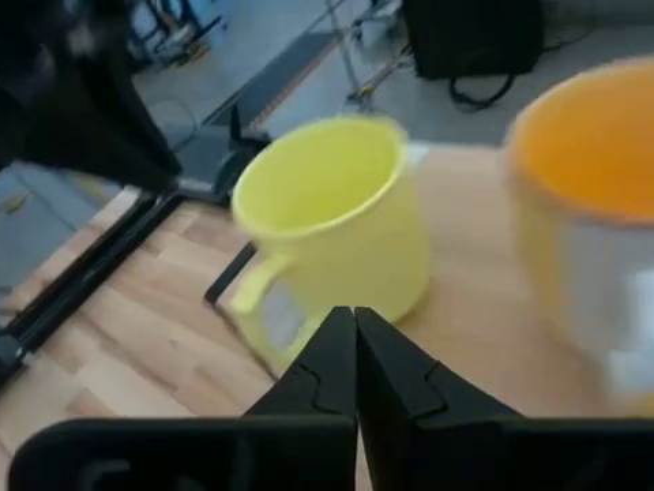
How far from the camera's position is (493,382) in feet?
0.671

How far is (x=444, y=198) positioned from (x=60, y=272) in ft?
2.086

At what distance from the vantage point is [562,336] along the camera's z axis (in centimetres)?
20.9

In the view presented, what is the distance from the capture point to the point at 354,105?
243.4 cm

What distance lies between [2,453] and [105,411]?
13.1 cm

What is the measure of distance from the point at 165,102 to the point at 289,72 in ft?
3.796

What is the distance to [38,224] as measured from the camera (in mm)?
2975

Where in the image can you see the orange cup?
(641, 217)

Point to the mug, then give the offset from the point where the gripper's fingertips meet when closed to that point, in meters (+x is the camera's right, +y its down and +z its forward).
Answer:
(334,224), offset (-0.005, -0.028, 0.074)

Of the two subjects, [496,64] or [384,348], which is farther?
[496,64]

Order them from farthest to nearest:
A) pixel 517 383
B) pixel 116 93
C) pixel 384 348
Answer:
pixel 116 93
pixel 517 383
pixel 384 348

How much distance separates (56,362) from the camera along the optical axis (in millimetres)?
550

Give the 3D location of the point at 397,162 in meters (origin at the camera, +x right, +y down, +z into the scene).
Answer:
(0.033, -0.038, 0.207)

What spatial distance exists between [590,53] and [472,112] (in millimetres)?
592

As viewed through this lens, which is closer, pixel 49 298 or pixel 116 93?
pixel 116 93

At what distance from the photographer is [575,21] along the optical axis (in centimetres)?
216.0

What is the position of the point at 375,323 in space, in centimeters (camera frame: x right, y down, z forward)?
(1.0, 1.7, 9.5)

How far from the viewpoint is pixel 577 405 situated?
187mm

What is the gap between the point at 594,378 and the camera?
0.191m
